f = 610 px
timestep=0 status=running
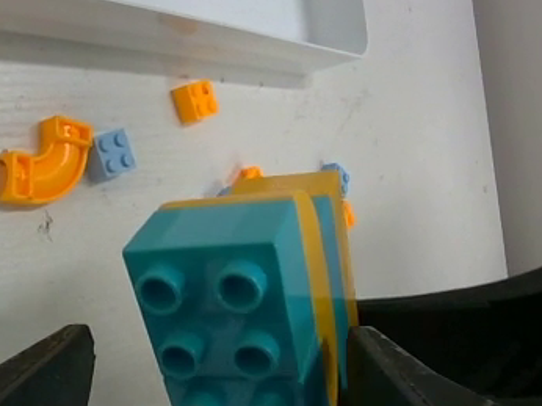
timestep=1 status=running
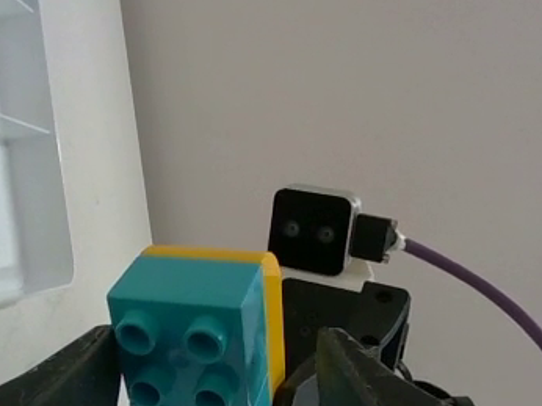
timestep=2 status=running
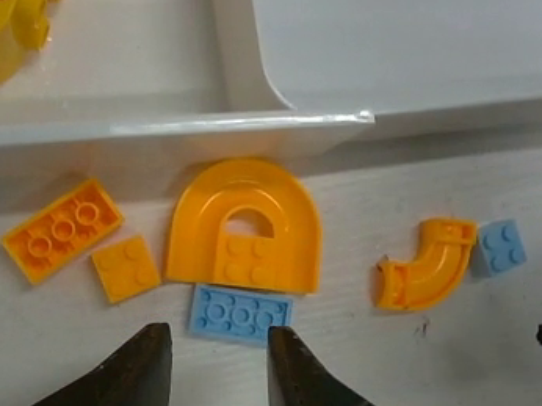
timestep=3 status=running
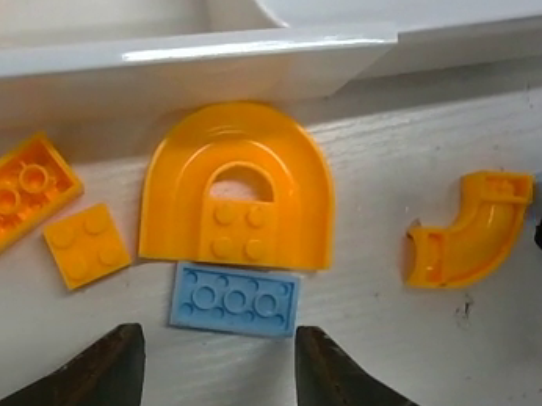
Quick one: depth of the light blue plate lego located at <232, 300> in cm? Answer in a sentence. In this image, the depth of the light blue plate lego located at <232, 300> is roughly 15.5 centimeters.
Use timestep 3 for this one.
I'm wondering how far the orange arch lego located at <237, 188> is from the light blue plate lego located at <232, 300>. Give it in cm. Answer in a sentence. Going straight from the light blue plate lego located at <232, 300> to the orange arch lego located at <237, 188> covers 2.8 centimeters.
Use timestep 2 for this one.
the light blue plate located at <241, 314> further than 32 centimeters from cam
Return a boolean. False
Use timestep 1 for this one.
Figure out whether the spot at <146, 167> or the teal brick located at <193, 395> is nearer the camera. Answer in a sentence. Checking the teal brick located at <193, 395> against the spot at <146, 167>, the one with less depth is the teal brick located at <193, 395>.
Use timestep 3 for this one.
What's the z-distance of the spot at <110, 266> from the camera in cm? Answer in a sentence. The estimated depth of the spot at <110, 266> from the camera is 14.3 centimeters.
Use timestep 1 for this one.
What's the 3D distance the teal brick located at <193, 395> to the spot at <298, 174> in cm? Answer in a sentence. The segment joining the teal brick located at <193, 395> and the spot at <298, 174> has a length of 65.8 centimeters.
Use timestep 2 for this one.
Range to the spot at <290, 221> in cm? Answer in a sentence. Measured from the camera, the spot at <290, 221> is 19.5 centimeters away.
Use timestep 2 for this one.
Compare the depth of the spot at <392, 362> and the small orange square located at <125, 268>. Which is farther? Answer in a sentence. Measured from the camera, the farther of the spot at <392, 362> and the small orange square located at <125, 268> is the spot at <392, 362>.
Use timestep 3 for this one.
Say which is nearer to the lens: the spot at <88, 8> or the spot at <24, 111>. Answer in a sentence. Of the spot at <24, 111> and the spot at <88, 8>, the one nearer the lens is the spot at <24, 111>.
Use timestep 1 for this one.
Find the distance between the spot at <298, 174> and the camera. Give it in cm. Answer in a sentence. Relative to the camera, the spot at <298, 174> sits at a depth of 78.6 centimeters.
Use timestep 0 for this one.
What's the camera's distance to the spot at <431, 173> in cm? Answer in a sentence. In camera coordinates, the spot at <431, 173> has a depth of 51.9 centimeters.
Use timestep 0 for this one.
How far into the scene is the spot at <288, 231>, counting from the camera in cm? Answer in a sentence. From where the picture was taken, the spot at <288, 231> is about 12.0 centimeters away.
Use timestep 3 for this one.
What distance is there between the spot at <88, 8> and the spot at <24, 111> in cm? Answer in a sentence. The spot at <88, 8> and the spot at <24, 111> sit about 3.5 centimeters from each other.
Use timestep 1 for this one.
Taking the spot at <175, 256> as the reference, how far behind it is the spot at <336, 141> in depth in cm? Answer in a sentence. The depth of the spot at <336, 141> exceeds that of the spot at <175, 256> by 63.9 centimeters.
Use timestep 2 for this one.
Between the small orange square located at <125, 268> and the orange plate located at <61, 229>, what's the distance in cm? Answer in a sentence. Measured point to point, the small orange square located at <125, 268> and the orange plate located at <61, 229> are 2.2 centimeters apart.
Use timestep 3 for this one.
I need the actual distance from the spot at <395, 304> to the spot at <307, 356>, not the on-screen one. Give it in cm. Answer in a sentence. The straight-line distance between the spot at <395, 304> and the spot at <307, 356> is 5.0 centimeters.
